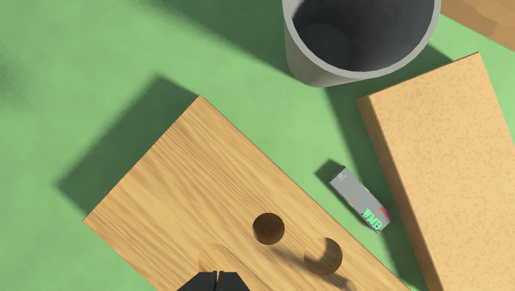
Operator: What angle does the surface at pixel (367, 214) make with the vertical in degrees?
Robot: approximately 90°
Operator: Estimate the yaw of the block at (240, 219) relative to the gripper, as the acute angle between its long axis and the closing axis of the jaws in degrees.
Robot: approximately 42°
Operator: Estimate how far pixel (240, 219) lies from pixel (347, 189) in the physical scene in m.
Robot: approximately 0.08 meters
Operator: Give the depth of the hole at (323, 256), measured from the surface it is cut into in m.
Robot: approximately 0.01 meters
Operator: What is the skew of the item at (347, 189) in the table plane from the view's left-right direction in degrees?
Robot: approximately 46°
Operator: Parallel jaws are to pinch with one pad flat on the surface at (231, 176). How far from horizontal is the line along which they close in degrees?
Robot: approximately 90°
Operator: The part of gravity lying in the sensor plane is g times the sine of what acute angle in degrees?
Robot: approximately 2°
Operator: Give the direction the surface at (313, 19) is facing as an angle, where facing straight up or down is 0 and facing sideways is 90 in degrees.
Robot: approximately 84°
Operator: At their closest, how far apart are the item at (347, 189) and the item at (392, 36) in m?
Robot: approximately 0.06 meters
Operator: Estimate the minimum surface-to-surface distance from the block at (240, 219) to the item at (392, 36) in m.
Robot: approximately 0.05 meters
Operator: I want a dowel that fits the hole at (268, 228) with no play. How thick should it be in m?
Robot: approximately 0.02 meters
